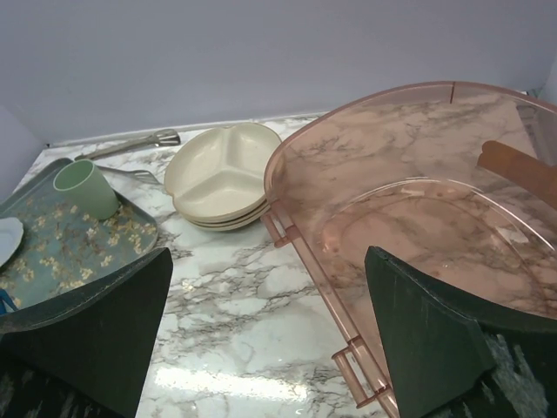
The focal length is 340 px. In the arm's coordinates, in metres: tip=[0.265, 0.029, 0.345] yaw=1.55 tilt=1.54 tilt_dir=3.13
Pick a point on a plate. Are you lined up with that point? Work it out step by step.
Plate: pixel (213, 178)
Going straight down, the gripper lands at: (344, 395)
Error right in the image ≈ -0.171 m
Error up in the image ≈ 0.320 m
Image right, in the arm's axes = (cos(yaw), sin(yaw)) = (cos(1.55), sin(1.55)) = (0.021, 1.000)
Image up, in the arm's axes = (-sin(yaw), cos(yaw)) = (-1.000, 0.021)
Move = error right * image right + error up * image up = -0.171 * (0.021, 1.000) + 0.320 * (-1.000, 0.021) = (-0.324, -0.164) m
New position = tip + move = (0.265, 0.029) + (-0.324, -0.164) = (-0.059, -0.135) m
Length of the move = sqrt((-0.324)^2 + (-0.164)^2) = 0.363 m
Lined up (within 0.02 m)? 0.363 >= 0.02, so no
